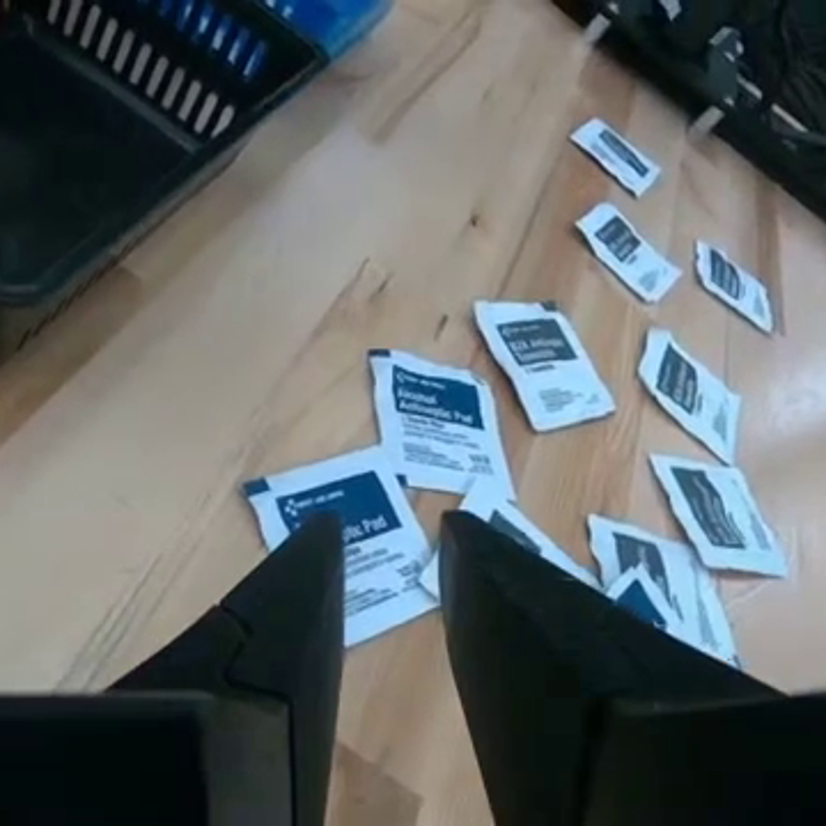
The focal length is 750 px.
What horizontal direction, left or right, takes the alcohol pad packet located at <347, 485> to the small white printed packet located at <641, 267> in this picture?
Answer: right
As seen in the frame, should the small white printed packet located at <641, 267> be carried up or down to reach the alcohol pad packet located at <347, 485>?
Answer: down
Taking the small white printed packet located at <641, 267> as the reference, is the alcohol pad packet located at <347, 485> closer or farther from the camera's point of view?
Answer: closer
